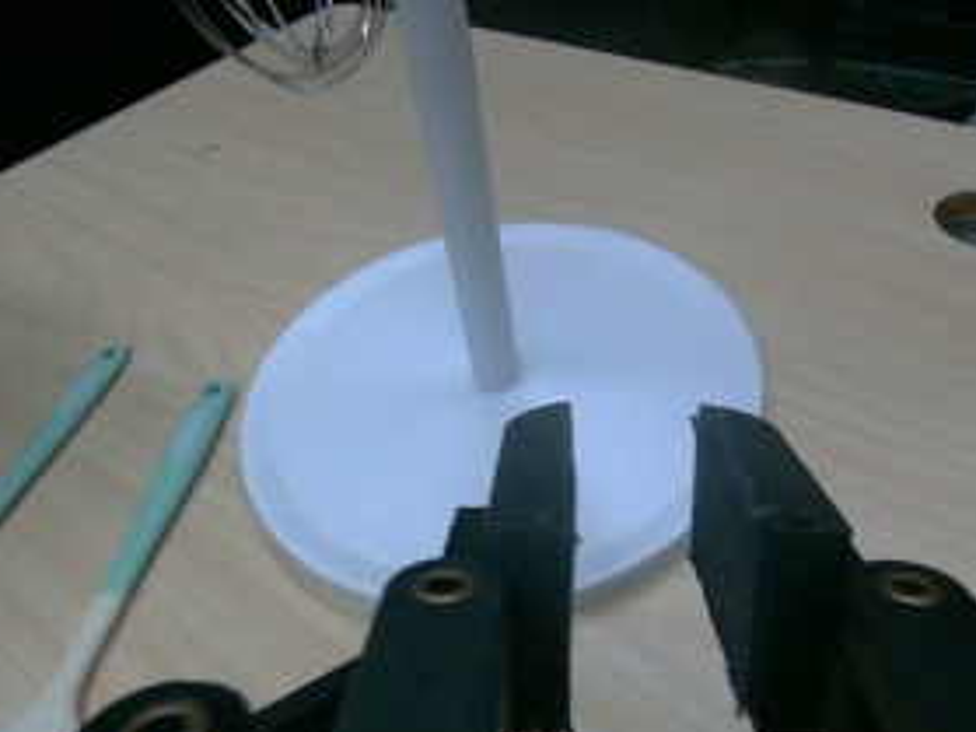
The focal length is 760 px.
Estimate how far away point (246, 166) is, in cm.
46.9
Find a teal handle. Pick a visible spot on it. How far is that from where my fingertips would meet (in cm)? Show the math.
Where the fingertips would meet: pixel (628, 463), depth ≈ 11.2 cm
Teal handle: pixel (201, 425), depth ≈ 31.1 cm
Ahead = object depth − fingertip depth = 31.1 − 11.2 = 19.9 cm
Right of the fingertips ≈ -15.9 cm
Down from the fingertips ≈ -0.4 cm
Distance = √(ahead² + right² + down²) = √(19.9² + (-15.9)² + (-0.4)²) = 25.5 cm
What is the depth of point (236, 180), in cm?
45.9
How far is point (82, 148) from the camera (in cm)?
50.7
